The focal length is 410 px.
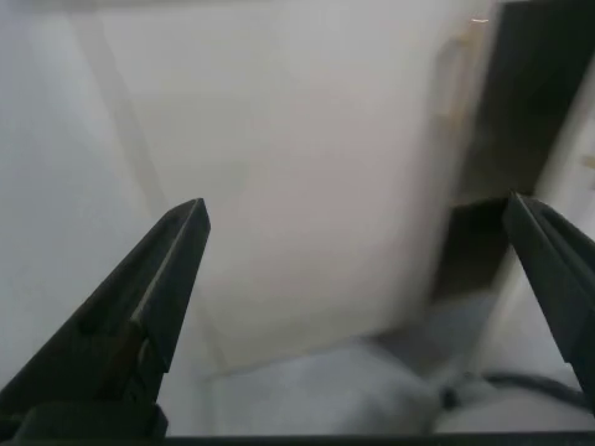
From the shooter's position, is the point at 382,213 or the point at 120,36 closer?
the point at 120,36

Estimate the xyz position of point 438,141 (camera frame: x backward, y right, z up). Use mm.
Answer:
(-496, 177, 102)

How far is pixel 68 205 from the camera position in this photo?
11.84 inches

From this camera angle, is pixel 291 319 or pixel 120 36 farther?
pixel 291 319

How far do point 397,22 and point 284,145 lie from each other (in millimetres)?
159

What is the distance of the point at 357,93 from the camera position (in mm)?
403

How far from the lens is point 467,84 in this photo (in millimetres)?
448

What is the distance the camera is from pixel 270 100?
1.262 feet

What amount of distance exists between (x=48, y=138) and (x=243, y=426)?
0.684m

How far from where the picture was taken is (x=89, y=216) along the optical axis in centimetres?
33.6

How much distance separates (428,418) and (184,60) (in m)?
0.778

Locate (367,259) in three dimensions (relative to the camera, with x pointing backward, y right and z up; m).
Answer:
(-0.629, 0.111, -0.058)

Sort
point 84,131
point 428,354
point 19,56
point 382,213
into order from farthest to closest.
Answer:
point 428,354
point 382,213
point 84,131
point 19,56

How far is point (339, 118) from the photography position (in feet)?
1.374

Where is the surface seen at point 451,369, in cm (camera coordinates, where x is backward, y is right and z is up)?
(-84.7, 33.6, -32.1)

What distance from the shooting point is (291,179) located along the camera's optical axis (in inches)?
18.17

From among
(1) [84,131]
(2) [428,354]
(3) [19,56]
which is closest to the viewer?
(3) [19,56]

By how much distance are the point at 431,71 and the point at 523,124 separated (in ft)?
0.616

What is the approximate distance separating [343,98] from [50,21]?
245mm

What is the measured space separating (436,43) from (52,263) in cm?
38.1

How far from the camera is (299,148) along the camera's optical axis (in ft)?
1.422

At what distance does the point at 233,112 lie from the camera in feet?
1.259

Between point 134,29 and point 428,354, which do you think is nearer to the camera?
point 134,29
